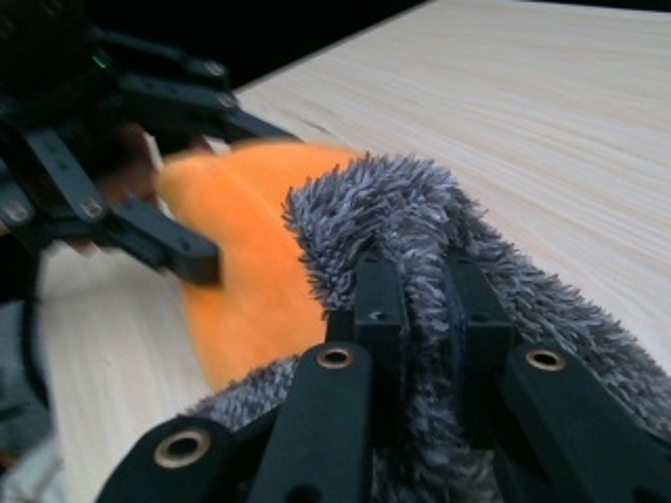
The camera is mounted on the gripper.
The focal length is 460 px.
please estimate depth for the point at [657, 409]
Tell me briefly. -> 0.077 m.
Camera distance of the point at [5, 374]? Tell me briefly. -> 1.374 m or so.
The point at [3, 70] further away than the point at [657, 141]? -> No
